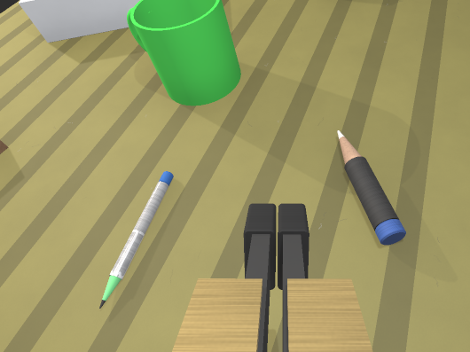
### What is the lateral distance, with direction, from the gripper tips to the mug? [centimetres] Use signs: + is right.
-7.9

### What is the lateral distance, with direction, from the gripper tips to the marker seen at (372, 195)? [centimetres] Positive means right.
6.6

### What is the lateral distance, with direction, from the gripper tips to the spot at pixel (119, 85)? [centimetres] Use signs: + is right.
-18.4

